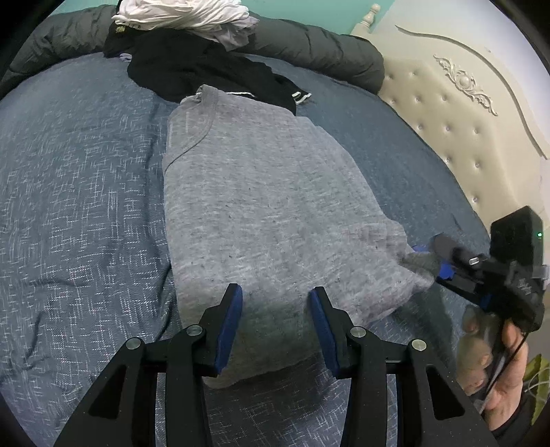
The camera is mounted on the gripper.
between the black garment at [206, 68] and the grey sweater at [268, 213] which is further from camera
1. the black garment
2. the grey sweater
1
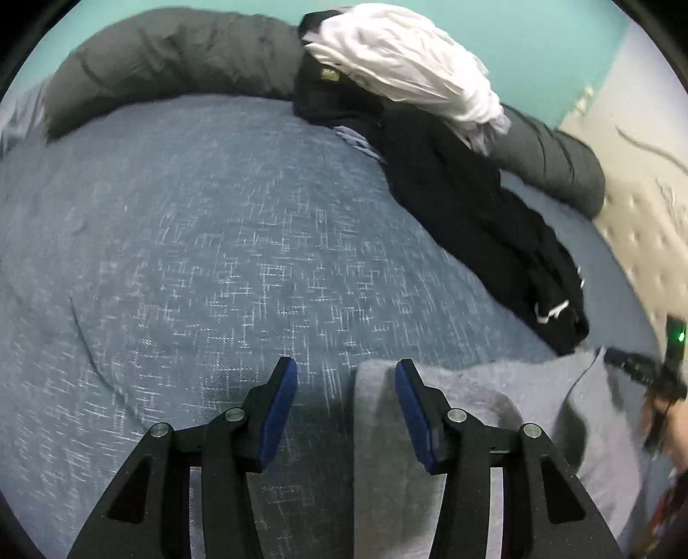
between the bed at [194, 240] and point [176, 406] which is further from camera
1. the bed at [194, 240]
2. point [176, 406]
1
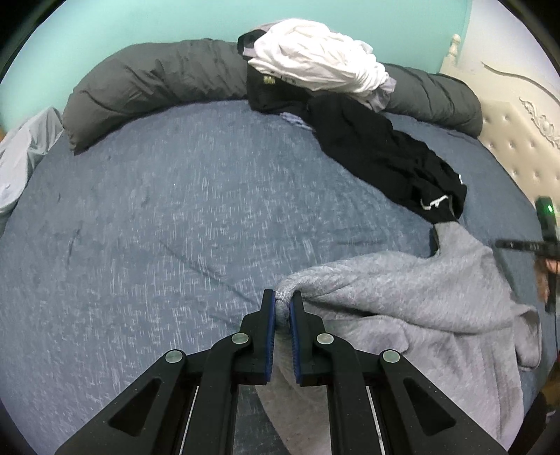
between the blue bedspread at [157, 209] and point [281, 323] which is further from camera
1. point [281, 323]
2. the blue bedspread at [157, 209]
2
